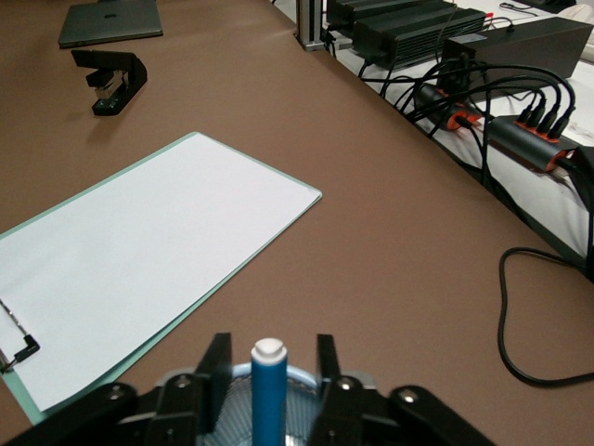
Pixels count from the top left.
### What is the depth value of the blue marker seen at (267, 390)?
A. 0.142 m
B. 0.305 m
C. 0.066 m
A.

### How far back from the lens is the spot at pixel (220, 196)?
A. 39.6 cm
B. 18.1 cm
A.

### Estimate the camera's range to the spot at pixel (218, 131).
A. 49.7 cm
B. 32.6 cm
A.

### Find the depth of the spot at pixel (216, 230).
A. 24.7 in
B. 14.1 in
B.

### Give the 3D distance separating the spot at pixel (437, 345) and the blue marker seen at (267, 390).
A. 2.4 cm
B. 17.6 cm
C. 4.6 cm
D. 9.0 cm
B.

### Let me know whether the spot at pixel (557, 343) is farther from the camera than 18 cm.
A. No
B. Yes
B.

